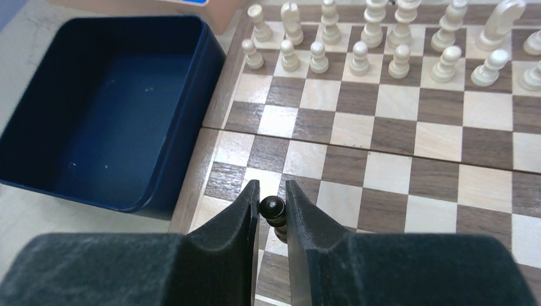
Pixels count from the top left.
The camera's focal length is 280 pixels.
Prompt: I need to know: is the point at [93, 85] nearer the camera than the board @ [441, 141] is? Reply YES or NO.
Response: NO.

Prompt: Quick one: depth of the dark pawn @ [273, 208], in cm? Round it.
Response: Close to 12 cm.

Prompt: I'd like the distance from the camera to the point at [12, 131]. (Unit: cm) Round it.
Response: About 27 cm from the camera.

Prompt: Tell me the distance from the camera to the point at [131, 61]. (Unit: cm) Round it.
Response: That's 33 cm.

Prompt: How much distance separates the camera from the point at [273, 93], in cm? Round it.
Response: Looks like 24 cm.

